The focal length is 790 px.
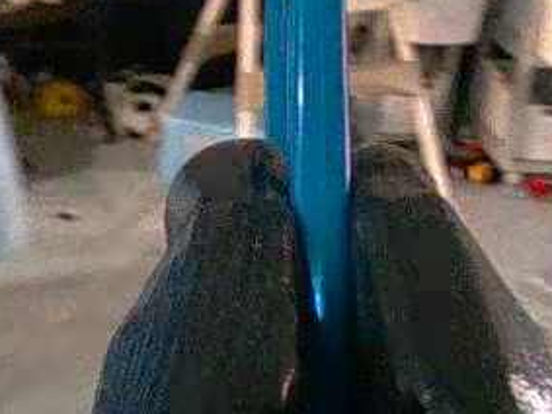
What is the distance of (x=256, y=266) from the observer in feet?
0.222

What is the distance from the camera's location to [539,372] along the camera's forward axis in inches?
2.50

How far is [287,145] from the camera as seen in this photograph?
8.2 cm

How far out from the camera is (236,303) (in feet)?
0.211

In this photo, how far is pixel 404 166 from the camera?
0.279 feet

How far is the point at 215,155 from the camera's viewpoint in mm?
87

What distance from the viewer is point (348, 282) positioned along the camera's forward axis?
7.4 cm

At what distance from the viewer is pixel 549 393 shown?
2.47 inches
